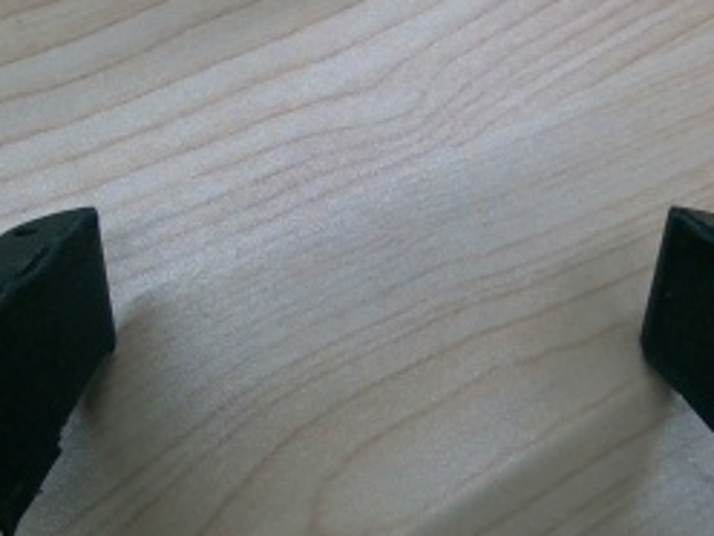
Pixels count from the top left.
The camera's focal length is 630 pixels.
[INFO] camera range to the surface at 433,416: 9.5 cm.
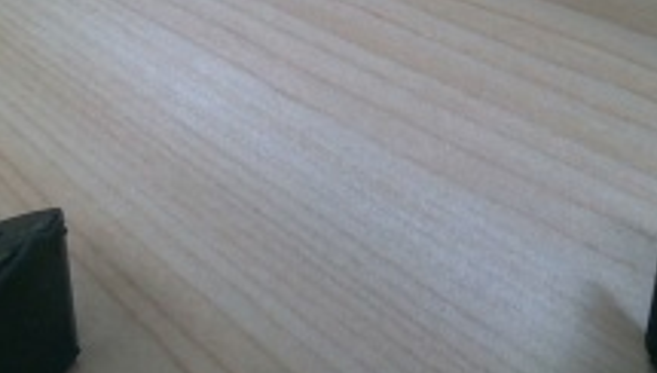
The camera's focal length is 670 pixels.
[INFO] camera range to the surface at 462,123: 12.0 cm.
